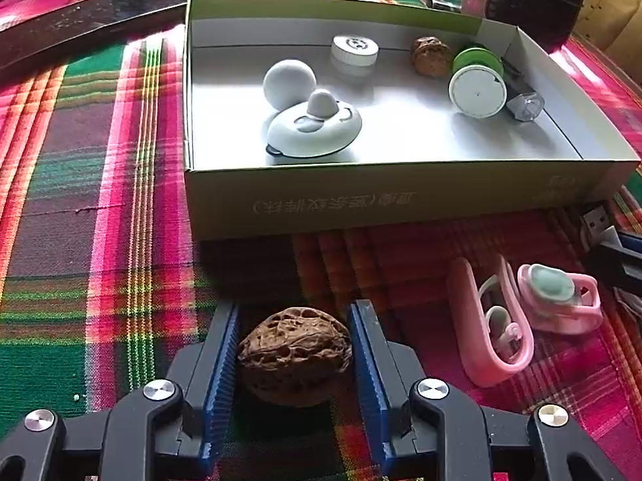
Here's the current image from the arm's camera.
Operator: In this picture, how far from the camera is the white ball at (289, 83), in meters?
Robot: 0.184
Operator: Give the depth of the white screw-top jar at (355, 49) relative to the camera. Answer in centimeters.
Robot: 21.3
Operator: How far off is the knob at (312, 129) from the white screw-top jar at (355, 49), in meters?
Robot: 0.083
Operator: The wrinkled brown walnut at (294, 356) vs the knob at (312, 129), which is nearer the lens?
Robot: wrinkled brown walnut
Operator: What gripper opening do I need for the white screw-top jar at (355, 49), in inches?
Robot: 1.0
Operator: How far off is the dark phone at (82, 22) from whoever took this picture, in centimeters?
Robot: 23.2
